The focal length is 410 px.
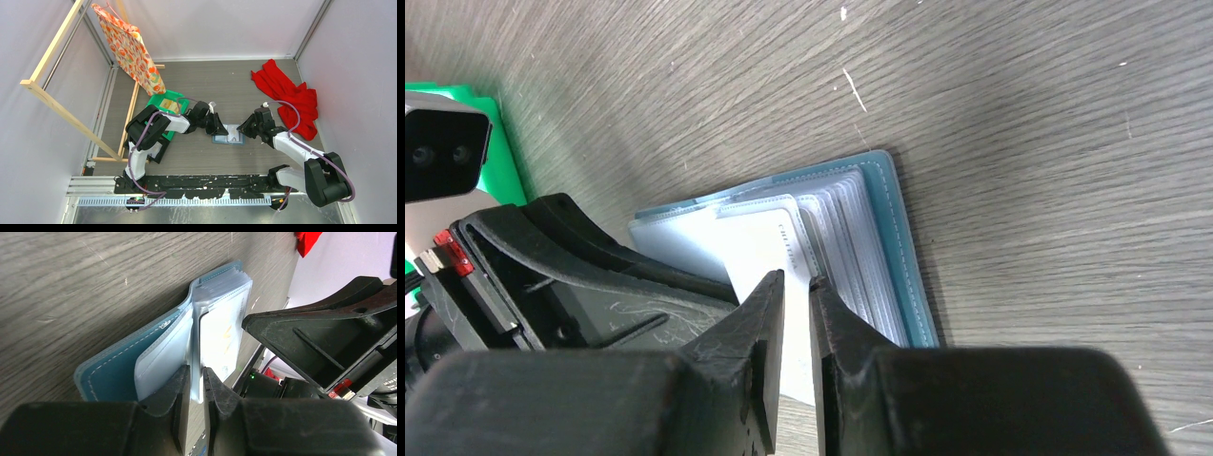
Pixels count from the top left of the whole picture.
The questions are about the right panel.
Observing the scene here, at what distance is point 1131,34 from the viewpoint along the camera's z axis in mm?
98

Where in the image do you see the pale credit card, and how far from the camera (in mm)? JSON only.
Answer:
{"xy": [760, 245], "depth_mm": 160}

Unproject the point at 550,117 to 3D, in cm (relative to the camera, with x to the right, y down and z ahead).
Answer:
(-17.3, -7.9, 27.8)

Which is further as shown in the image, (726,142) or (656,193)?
(656,193)

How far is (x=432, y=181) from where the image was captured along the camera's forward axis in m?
0.178

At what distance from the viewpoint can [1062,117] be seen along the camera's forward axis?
112mm

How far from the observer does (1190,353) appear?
11.4 centimetres

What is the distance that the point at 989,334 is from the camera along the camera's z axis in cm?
14.7

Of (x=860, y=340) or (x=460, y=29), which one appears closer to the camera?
(x=860, y=340)

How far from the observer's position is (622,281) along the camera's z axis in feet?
0.592

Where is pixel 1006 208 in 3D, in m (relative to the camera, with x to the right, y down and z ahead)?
(0.063, -0.008, 0.129)

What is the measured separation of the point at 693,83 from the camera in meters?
0.189

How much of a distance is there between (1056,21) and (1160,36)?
2.2cm

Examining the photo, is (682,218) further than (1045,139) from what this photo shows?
Yes

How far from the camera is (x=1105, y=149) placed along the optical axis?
0.109 m

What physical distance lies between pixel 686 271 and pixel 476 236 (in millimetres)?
88

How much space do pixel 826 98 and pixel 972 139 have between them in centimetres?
5.5

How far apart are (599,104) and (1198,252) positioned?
271 mm
